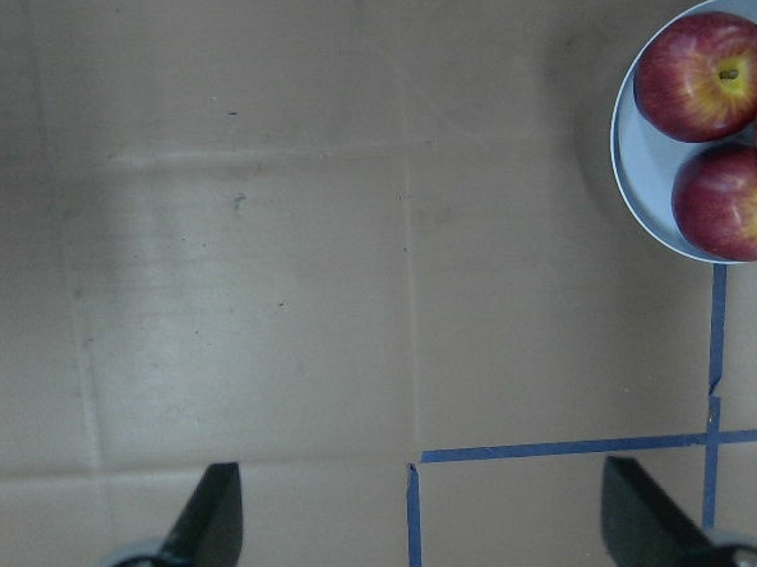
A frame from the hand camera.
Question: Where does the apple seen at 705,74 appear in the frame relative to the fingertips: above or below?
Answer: above

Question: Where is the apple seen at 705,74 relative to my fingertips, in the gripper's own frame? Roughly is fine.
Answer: 0.18 m to the right, then 0.15 m up, then 0.21 m forward

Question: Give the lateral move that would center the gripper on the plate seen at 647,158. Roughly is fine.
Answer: 0.18 m to the right

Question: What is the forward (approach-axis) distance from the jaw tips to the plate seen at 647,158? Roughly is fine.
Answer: approx. 0.27 m

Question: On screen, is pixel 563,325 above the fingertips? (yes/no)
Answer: yes

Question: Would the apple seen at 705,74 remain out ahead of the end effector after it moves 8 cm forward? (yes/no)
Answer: yes

